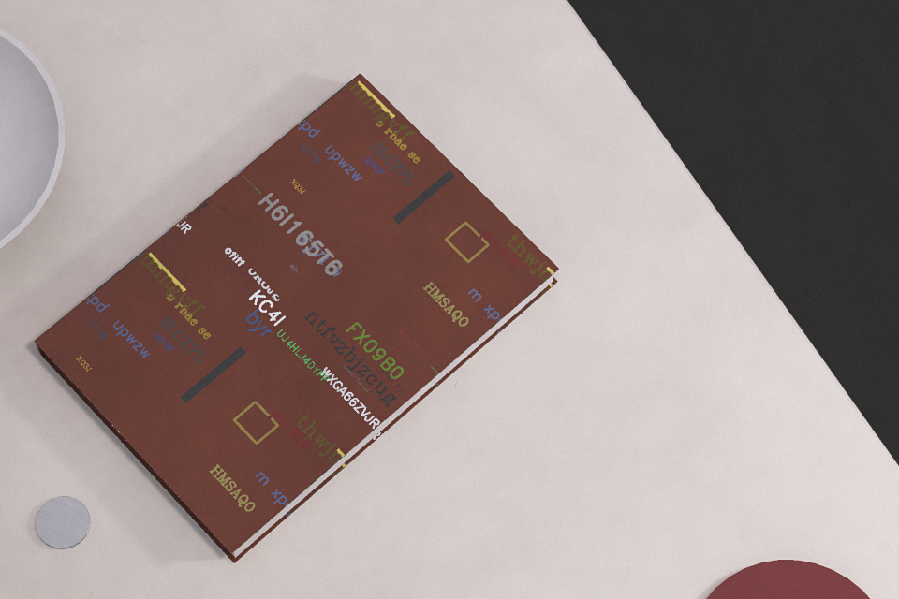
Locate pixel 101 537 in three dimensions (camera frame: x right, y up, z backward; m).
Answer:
(-0.156, -0.107, -1.168)

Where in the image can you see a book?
[297,315]

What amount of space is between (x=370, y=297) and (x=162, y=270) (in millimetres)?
96

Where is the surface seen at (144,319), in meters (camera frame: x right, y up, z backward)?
(-0.139, -0.009, -1.188)

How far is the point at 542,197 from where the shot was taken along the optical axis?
1.229 metres

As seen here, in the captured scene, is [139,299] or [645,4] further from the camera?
[645,4]

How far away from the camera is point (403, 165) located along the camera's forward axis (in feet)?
3.993

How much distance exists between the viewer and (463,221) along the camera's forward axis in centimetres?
120.7

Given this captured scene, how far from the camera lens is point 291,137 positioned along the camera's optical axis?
1.222 m

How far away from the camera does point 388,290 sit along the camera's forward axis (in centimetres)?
119.4

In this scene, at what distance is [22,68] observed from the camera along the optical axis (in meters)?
1.226

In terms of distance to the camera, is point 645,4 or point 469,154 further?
point 645,4

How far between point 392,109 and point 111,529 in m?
0.236

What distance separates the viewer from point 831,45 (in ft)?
5.529

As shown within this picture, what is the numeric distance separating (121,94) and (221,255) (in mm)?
106

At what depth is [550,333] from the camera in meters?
1.204

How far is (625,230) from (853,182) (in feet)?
1.916

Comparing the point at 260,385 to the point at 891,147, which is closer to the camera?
the point at 260,385
